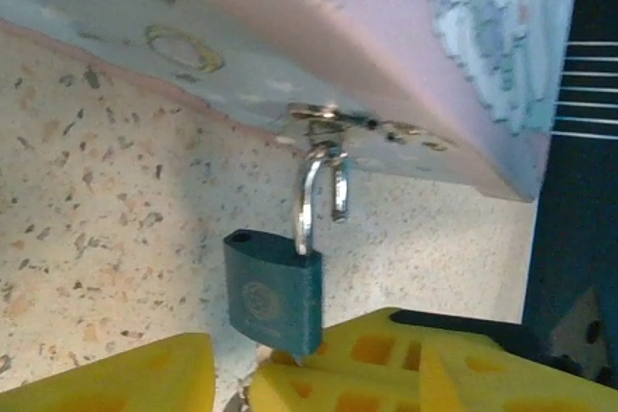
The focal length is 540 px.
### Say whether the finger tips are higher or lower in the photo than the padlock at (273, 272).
lower

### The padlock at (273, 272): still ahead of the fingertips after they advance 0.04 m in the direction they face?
no

